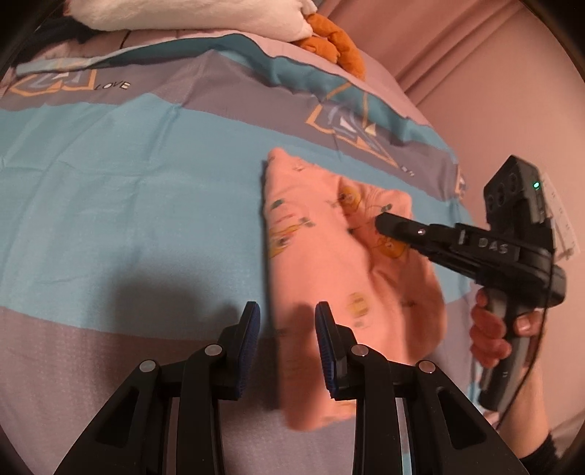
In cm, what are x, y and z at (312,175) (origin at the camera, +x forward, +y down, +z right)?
(20.8, -7.2, 1.9)

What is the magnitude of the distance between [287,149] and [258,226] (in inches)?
5.06

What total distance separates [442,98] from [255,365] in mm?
1661

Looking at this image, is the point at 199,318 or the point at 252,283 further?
the point at 252,283

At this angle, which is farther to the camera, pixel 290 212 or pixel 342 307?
pixel 290 212

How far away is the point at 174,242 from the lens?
5.79 inches

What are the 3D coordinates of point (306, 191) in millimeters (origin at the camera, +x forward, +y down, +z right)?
(193, -52, 13)

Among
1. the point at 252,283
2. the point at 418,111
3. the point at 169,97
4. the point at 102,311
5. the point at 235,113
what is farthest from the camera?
the point at 418,111

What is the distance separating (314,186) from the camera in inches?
7.94

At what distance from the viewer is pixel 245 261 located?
0.551ft

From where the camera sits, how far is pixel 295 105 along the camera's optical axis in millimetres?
322

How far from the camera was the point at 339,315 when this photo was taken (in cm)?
14.3

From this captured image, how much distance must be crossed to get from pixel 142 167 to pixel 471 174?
137.6cm

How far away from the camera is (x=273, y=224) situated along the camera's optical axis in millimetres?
172

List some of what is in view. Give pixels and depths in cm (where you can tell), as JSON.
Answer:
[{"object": "orange plush toy", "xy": [329, 40]}, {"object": "striped bed cover", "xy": [110, 183], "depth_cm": 13.4}, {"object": "small pink garment", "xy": [329, 256], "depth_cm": 16.2}, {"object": "pink wall", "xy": [494, 91]}]

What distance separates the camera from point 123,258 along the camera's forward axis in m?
0.122

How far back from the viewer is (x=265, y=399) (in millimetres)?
128

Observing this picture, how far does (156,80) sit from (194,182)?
21.2 cm
